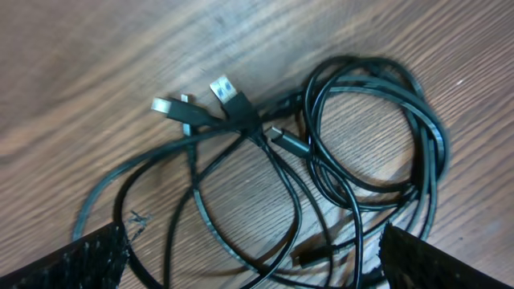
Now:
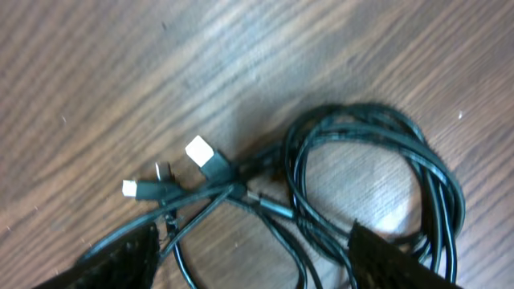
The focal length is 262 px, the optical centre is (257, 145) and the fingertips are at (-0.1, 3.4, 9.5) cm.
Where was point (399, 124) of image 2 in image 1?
[408, 82]
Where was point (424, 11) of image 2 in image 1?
out of view
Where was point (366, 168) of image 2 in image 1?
[373, 120]
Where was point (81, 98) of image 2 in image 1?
[114, 21]
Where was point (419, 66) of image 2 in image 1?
[433, 31]
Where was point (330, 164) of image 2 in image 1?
[342, 112]
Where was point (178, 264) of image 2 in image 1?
[193, 193]
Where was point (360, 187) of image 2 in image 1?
[364, 137]
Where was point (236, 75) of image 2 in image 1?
[269, 18]
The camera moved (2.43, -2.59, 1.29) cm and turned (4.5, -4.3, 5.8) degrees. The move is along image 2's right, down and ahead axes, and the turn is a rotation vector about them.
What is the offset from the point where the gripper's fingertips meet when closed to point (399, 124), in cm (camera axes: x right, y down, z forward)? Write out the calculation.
Match in image 1: (408, 82)
Lens distortion: small
Without the rotation = (408, 82) rotated by (-4.5, 4.3, -5.8) degrees = (426, 85)
Disparity in y = 85 - 124 = -39 px
Pixels from centre = 85 - 145 = -60 px
Depth = (focal length * move down - pixels from centre * move ahead) / disparity = (262 * (-2.59) - (-60) * 1.29) / (-39) = (-678.58 - (-77.4)) / (-39) = -601.18 / (-39) = 15.4 cm
Right of the camera = (x - centre x) * depth / focal length = (399 - 257) * 15.4 / 262 = 8.3 cm
Down from the camera = (y - centre y) * depth / focal length = (124 - 145) * 15.4 / 262 = -1.2 cm
From the fingertips = (right, down, depth) - fingertips = (8.3, -1.2, 15.4) - (-0.1, 3.4, 9.5) = (8.4, -4.6, 5.9) cm
Is that point where the fingertips would close? no
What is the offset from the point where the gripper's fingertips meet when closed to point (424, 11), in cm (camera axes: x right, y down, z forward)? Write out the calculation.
Match in image 1: out of view, so can't triangulate
Depth: about 14.6 cm
Right of the camera = (x - centre x) * depth / focal length = (424 - 257) * 14.6 / 262 = 9.3 cm
Down from the camera = (y - centre y) * depth / focal length = (11 - 145) * 14.6 / 262 = -7.5 cm
From the fingertips = (right, down, depth) - fingertips = (9.3, -7.5, 14.6) - (-0.1, 3.4, 9.5) = (9.4, -10.9, 5.1) cm
Is that point where the fingertips would close? no
